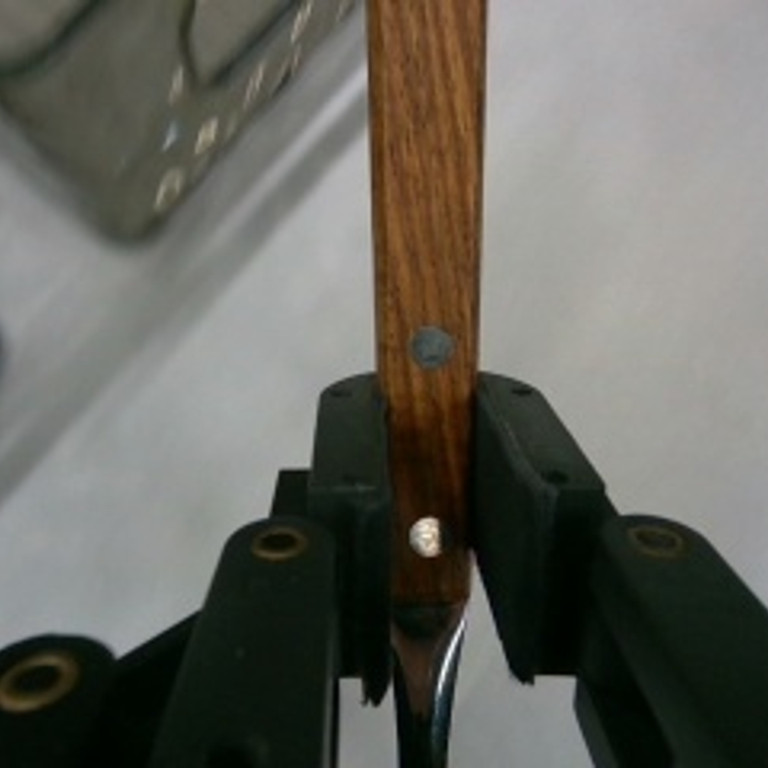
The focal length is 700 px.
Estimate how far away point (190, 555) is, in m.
0.165
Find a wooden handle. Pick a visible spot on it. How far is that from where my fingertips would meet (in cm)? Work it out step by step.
Where the fingertips would meet: pixel (426, 430), depth ~ 11.4 cm
Wooden handle: pixel (427, 33), depth ~ 8.1 cm
Ahead = object depth - fingertip depth = 8.1 - 11.4 = -3.3 cm
Right of the fingertips ~ -0.3 cm
Down from the fingertips ~ -4.9 cm
Distance = sqrt(ahead**2 + right**2 + down**2) = sqrt((-3.3)**2 + (-0.3)**2 + (-4.9)**2) = 5.9 cm
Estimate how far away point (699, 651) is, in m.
0.053
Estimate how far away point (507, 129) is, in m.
0.191
